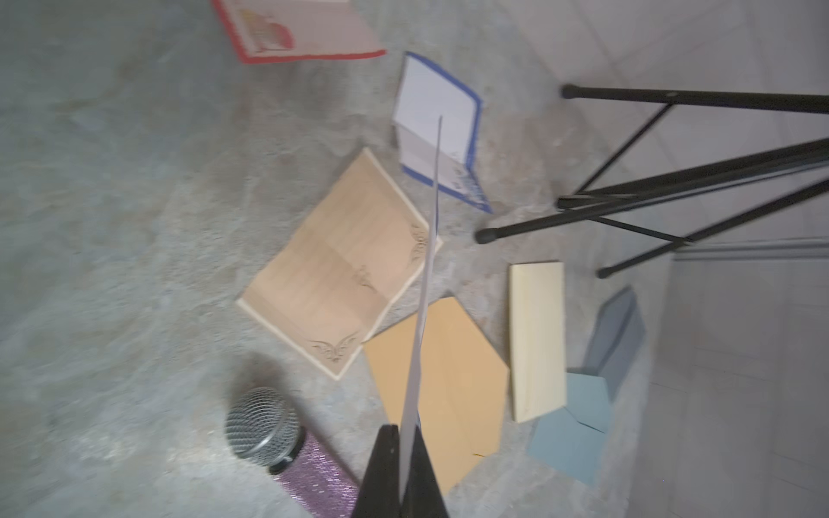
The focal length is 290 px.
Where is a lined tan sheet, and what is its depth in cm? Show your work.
Position in the image: (324, 294)
Edge pixels: (287, 341), (401, 192)
Size in pixels = sqrt((401 - 287)**2 + (341 - 192)**2) = 188 px
Actual size ~ 18.2 cm
Depth = focal length * actual size / size in pixels = 290 * 18.2 / 188 = 28.1 cm
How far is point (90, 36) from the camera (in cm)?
19.3
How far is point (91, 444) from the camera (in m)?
0.198
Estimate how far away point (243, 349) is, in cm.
24.3
